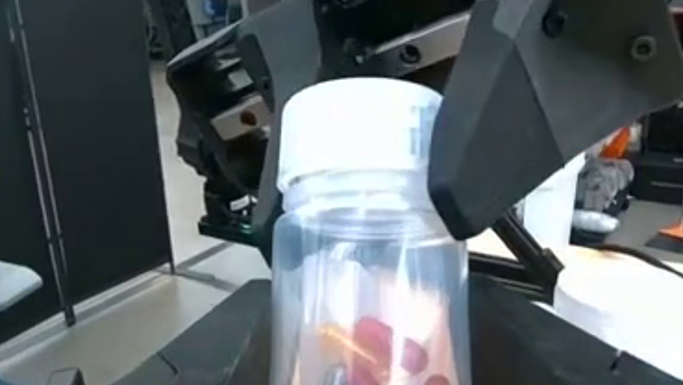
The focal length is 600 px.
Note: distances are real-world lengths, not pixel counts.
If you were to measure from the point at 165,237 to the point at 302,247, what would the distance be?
103.07 inches

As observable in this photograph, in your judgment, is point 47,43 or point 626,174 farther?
point 626,174

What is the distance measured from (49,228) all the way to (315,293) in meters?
2.287

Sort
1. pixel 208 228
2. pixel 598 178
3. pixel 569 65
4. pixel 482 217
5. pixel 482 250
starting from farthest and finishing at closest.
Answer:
pixel 598 178
pixel 208 228
pixel 482 250
pixel 569 65
pixel 482 217

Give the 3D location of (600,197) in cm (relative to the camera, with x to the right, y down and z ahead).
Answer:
(115.9, 2.2, 275.2)

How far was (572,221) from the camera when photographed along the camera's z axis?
2569mm

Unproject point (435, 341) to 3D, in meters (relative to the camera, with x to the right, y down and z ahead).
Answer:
(0.014, 0.023, 0.093)

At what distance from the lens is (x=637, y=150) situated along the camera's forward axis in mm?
3306

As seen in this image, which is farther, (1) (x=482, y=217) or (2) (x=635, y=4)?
(2) (x=635, y=4)

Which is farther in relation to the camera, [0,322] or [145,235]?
[145,235]

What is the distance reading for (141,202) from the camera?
2442mm

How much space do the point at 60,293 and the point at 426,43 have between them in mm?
2332

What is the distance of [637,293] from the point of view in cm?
18.3

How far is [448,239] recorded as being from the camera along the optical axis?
0.098 meters

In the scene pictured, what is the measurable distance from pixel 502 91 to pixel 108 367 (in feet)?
6.964

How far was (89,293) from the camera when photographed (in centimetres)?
230.9

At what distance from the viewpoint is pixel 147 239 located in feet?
8.213

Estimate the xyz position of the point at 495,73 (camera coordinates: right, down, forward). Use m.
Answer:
(0.025, -0.020, 0.101)

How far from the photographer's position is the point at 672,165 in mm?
3132

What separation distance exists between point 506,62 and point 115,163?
239.2 centimetres

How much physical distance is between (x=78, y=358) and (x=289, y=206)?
2.206 m

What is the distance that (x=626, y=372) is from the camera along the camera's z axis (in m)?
0.069

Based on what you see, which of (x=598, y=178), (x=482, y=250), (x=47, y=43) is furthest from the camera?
(x=598, y=178)
